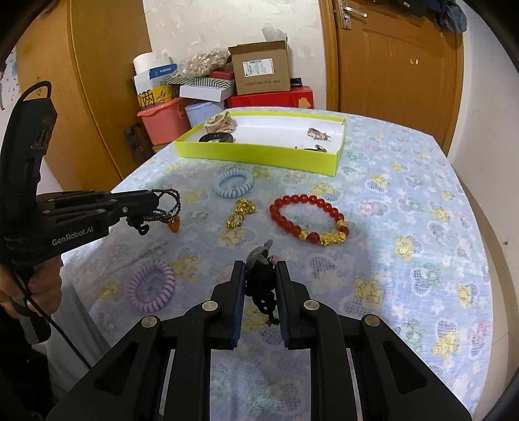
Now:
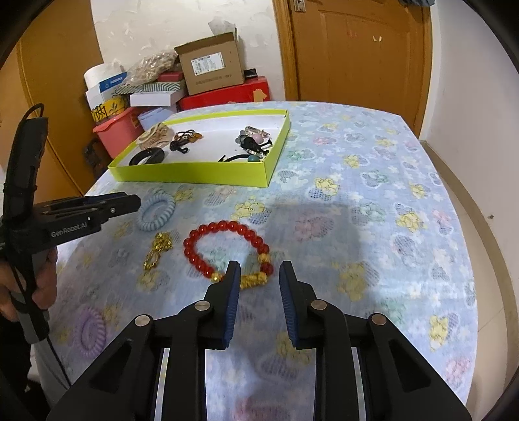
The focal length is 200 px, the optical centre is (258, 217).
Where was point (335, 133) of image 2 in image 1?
[381, 143]
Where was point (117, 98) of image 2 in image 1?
[166, 87]
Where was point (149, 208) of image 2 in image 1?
[226, 180]
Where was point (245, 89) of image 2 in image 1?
[291, 96]
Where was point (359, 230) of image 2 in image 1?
[406, 214]
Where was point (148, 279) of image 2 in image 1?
[231, 236]
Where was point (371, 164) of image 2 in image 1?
[410, 170]
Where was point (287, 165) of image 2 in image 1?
[347, 163]
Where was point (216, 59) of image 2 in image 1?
[267, 64]
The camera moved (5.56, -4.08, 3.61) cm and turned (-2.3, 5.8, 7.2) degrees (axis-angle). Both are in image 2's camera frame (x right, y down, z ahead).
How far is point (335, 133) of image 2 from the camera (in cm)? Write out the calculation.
In image 1: (381, 143)
Lens distortion: too large to triangulate
Estimated depth ≈ 27.1 cm
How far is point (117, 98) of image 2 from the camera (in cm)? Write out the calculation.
In image 1: (166, 87)
Lens distortion: too large to triangulate
Estimated depth ≈ 60.5 cm
